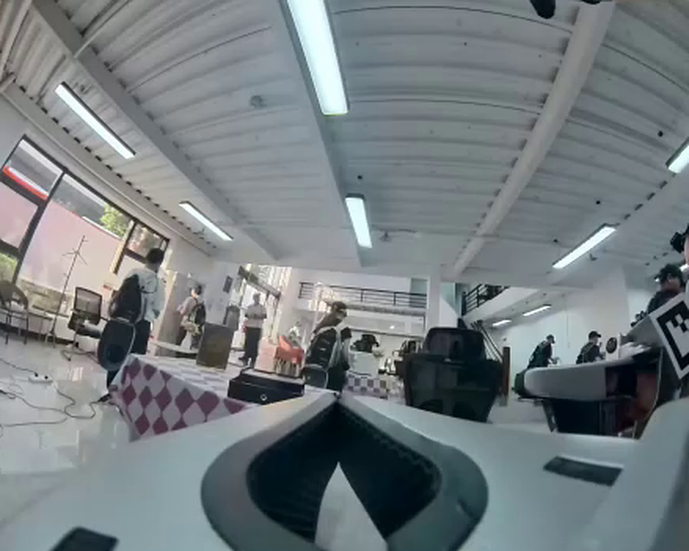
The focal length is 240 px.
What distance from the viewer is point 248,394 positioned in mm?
682

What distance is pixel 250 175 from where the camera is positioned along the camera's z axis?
286.6 centimetres

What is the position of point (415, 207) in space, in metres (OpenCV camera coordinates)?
(0.960, -0.917, 3.075)

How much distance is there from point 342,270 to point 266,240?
66.79 inches

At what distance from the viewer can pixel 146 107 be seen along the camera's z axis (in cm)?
178.2

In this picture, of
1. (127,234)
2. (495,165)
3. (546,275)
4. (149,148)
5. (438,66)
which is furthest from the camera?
(546,275)

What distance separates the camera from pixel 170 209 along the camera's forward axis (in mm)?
3960

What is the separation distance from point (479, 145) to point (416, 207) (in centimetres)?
123.5

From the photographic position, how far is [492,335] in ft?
17.845

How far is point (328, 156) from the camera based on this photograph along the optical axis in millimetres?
2173

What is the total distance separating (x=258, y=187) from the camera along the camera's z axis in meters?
3.116

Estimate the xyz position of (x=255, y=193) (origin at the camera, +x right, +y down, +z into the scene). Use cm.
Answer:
(-132.5, -121.0, 327.5)

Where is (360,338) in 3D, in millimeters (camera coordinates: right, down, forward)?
(302, 1210, 4460)

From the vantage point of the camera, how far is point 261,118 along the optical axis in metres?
1.999

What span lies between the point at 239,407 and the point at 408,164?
255.6cm

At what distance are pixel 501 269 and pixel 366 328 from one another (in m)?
3.003

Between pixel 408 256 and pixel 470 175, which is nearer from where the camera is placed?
pixel 470 175

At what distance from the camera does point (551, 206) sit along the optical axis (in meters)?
2.382

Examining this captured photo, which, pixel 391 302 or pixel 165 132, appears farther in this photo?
pixel 391 302

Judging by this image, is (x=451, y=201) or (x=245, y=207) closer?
(x=451, y=201)

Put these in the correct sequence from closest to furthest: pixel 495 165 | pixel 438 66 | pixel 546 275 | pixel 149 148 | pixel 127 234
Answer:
pixel 438 66, pixel 495 165, pixel 149 148, pixel 127 234, pixel 546 275

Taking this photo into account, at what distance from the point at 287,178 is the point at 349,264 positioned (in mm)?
2431

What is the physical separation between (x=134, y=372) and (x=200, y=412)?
412 millimetres
